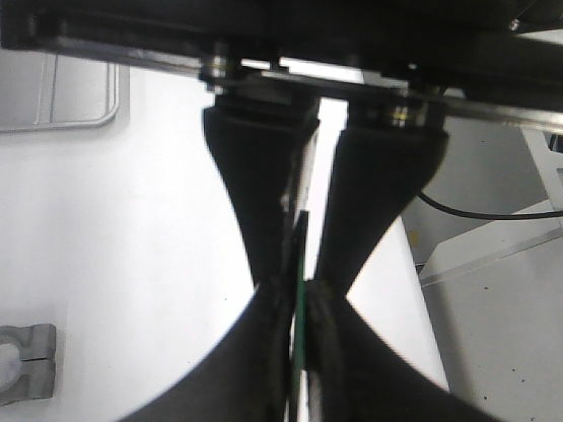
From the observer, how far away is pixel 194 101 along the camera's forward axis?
14.17 inches

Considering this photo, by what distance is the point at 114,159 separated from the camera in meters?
0.336

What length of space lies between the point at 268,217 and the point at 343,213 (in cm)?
1.8

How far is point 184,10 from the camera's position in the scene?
10.8cm

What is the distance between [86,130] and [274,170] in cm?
26.7

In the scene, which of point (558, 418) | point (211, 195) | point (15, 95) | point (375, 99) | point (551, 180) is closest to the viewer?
point (375, 99)

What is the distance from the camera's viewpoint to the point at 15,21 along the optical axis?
112 mm

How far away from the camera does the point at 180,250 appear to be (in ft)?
1.021

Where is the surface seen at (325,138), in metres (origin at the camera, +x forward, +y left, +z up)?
(0.352, -0.031, 0.052)

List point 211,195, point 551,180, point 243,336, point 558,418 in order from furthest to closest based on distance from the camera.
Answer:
1. point 558,418
2. point 551,180
3. point 211,195
4. point 243,336

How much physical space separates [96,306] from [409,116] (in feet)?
0.791

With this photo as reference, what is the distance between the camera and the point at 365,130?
0.111m

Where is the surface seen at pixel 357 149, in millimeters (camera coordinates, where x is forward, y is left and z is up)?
(113, -17, 14)

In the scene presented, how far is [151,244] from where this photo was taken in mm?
312

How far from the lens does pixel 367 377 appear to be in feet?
0.235

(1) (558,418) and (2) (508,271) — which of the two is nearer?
(1) (558,418)

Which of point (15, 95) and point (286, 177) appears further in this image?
point (15, 95)

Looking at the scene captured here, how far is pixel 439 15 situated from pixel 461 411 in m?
0.070

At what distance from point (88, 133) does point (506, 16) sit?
0.304 m

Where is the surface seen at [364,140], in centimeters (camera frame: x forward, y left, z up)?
(11.2, -1.9, 1.6)

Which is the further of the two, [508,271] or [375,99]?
[508,271]

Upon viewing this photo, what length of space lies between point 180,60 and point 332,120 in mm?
253

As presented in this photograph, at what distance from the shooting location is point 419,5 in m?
0.092
